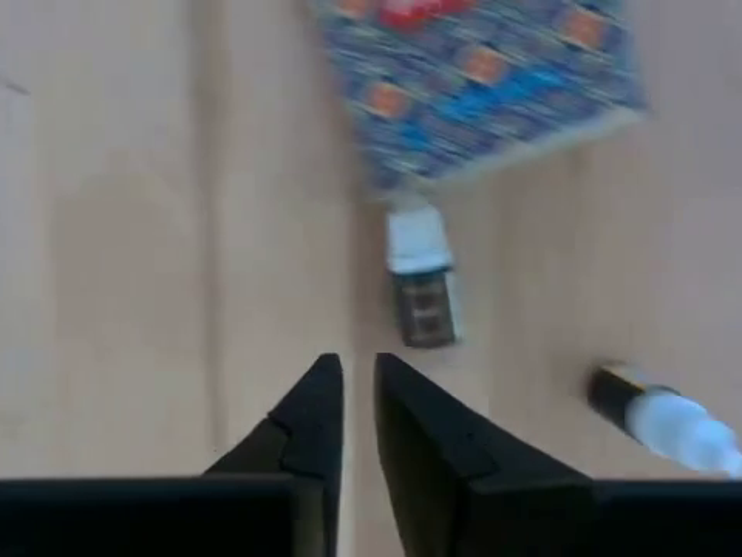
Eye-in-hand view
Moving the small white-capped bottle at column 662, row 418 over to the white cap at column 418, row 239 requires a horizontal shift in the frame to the left.
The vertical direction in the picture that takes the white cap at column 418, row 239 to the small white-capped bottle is down.
